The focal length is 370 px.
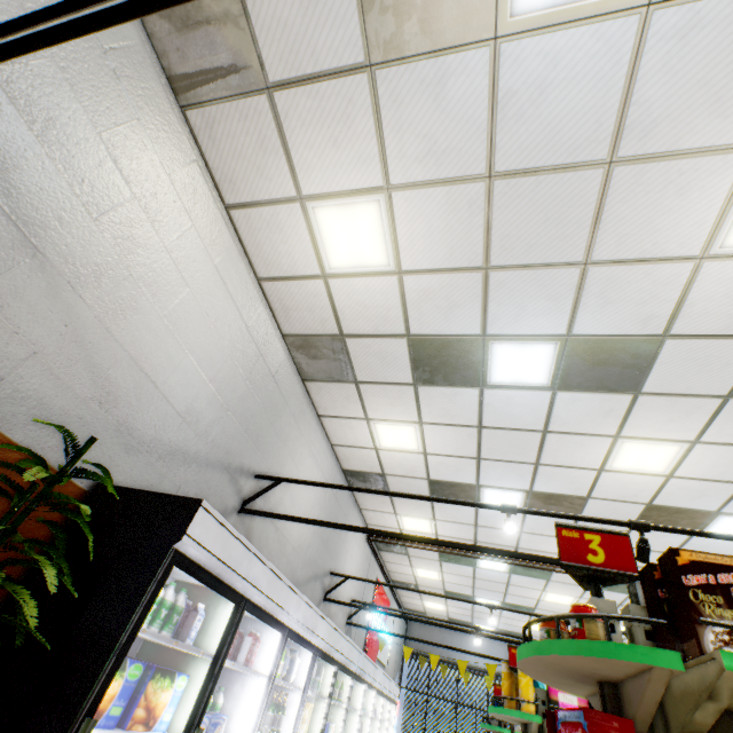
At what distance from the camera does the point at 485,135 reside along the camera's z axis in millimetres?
2910

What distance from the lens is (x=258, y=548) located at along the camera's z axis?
4656mm

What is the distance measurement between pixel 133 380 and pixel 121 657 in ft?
5.98

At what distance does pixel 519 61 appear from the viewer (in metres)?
2.56

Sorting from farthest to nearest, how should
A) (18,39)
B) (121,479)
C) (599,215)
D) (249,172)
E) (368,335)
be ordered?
(368,335)
(249,172)
(599,215)
(121,479)
(18,39)

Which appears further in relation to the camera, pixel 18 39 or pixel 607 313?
pixel 607 313

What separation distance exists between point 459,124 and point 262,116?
168 cm

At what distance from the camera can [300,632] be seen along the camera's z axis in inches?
151

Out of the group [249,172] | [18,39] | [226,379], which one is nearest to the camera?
[18,39]

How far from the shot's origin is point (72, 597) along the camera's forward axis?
2.07 meters

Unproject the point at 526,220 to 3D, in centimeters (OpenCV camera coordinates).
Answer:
(143, -131, 329)

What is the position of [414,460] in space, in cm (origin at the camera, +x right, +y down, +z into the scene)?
(86, 171, 662)

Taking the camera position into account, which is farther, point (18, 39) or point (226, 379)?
point (226, 379)

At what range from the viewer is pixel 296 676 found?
4078 mm

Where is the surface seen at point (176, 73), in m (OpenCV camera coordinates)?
(-1.60, -2.47, 3.09)

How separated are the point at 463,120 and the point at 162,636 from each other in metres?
4.08

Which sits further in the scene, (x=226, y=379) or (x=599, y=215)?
(x=226, y=379)

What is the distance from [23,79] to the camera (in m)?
2.16

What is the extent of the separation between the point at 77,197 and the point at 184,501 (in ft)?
7.06

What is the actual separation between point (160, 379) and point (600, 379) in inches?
186

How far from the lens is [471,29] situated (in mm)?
2500

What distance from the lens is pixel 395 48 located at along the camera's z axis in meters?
2.66

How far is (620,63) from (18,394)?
4369mm
